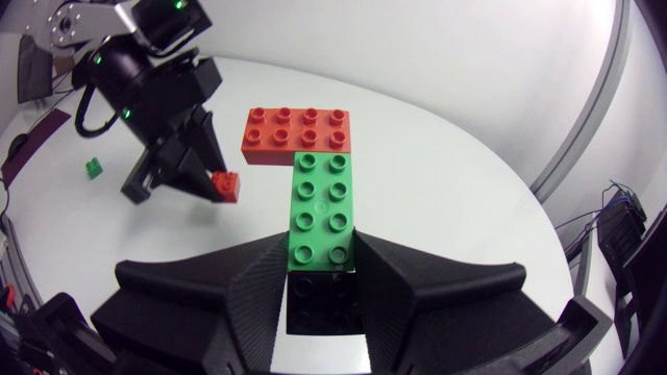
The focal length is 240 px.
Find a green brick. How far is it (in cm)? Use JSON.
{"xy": [320, 211], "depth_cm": 12.2}
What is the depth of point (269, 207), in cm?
32.6
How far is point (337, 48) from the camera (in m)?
0.646
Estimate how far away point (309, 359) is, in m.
0.193
